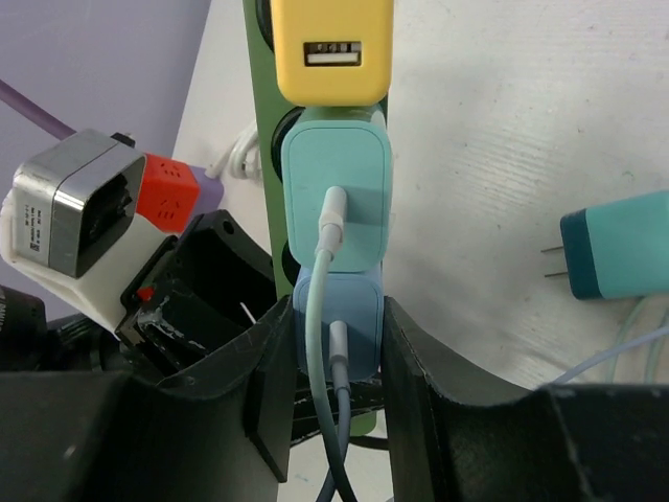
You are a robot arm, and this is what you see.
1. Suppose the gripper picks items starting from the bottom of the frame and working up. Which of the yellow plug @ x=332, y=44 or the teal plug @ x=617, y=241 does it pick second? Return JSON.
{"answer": "the yellow plug"}
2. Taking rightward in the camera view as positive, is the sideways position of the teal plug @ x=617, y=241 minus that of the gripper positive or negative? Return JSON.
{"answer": "positive"}
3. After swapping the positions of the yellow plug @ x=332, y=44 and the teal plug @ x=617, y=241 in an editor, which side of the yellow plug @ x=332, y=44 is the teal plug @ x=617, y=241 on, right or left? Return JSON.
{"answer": "left"}
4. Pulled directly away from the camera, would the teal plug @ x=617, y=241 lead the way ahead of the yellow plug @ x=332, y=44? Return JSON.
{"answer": "yes"}
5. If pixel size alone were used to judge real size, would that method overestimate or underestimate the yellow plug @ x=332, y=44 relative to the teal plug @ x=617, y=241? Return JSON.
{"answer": "overestimate"}
